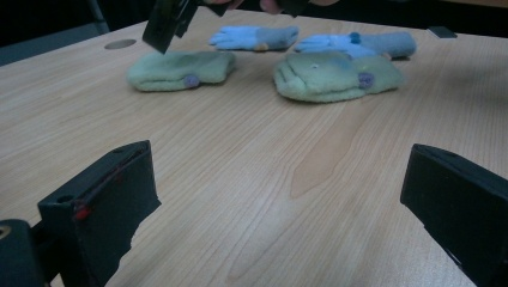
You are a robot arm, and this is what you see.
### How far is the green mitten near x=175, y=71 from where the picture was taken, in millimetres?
Roughly 271 mm.

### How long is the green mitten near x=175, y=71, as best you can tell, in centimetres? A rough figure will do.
Roughly 11 cm.

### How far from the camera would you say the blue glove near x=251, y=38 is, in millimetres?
Around 363 mm.

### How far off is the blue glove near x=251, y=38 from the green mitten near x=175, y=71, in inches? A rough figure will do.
My estimate is 5 in.

